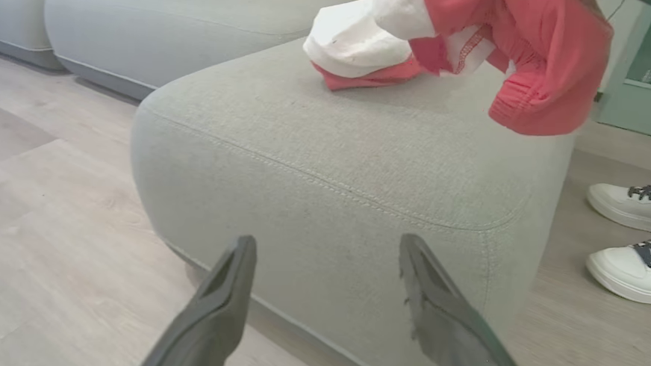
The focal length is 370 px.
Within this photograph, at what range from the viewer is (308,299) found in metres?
0.427

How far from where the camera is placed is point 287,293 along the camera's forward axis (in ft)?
1.473

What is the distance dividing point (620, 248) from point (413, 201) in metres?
0.633

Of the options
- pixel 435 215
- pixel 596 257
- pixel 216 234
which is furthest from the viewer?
pixel 596 257

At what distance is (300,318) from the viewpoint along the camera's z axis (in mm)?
462

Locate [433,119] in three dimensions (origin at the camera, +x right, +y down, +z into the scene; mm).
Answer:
(123, -73, 418)

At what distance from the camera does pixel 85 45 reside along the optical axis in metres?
1.315

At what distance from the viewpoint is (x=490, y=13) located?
0.211 m

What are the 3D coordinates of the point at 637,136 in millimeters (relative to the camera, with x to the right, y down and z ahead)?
(1149, -174, 1284)

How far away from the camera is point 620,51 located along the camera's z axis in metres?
1.278

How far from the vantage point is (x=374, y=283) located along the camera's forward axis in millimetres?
355

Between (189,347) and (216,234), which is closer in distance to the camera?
(189,347)

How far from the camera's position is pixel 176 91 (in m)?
0.507

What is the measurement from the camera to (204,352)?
0.078 meters

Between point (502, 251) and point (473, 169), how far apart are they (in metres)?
0.084

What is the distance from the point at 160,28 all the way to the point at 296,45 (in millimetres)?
615

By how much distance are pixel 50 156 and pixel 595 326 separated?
1.365m

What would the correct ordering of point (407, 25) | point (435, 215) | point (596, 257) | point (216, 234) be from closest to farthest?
point (407, 25)
point (435, 215)
point (216, 234)
point (596, 257)

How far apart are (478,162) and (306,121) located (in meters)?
0.190

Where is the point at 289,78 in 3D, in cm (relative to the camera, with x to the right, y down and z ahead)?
(-4.9, -14.0, 50.2)

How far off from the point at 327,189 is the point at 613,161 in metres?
1.186

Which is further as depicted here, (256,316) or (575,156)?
(575,156)

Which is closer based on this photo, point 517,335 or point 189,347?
point 189,347
